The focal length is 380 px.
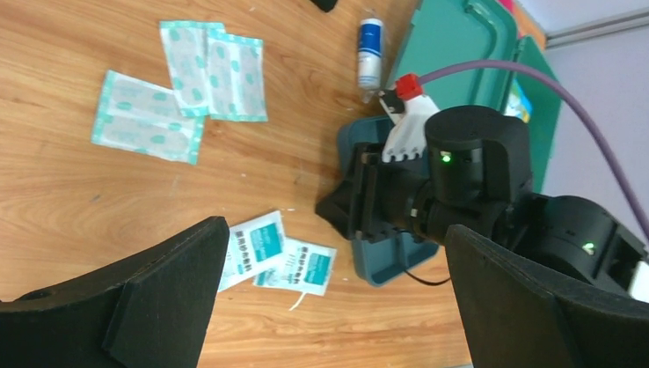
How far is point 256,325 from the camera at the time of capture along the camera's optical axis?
1.357ft

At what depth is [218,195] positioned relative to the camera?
38.3 cm

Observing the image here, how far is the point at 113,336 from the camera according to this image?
0.077m

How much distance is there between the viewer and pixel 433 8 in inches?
18.37

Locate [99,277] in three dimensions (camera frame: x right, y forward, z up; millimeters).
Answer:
(-52, 89, -22)

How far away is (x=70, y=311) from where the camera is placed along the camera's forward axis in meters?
0.065

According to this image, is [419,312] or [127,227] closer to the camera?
[127,227]

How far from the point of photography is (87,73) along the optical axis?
1.025ft

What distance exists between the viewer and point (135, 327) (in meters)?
0.086

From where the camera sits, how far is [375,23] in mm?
474

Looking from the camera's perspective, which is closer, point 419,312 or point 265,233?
point 265,233

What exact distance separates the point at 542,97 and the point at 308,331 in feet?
1.660

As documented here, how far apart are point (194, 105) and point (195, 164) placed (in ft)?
0.183

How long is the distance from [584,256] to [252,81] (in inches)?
13.00

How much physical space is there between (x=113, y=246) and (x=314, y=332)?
0.817 ft

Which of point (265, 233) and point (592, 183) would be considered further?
point (592, 183)

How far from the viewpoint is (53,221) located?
0.989 feet

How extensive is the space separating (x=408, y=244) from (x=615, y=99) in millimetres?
588

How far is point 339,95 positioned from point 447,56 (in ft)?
0.486

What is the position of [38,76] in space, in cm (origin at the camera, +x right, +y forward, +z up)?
(-21.8, 29.3, 8.2)

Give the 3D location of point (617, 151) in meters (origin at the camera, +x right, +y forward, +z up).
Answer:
(0.596, 0.745, 0.065)

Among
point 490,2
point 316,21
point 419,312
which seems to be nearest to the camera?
point 316,21

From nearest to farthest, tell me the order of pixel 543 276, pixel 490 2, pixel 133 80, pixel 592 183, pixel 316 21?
pixel 543 276 < pixel 133 80 < pixel 316 21 < pixel 490 2 < pixel 592 183
